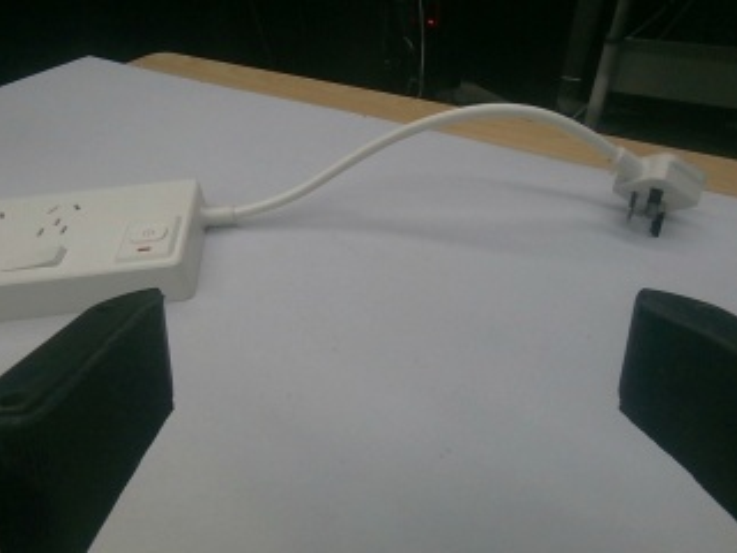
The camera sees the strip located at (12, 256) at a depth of 250 millimetres.
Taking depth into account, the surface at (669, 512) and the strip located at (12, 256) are 311 millimetres apart.
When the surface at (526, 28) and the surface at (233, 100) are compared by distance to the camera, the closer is the surface at (233, 100).
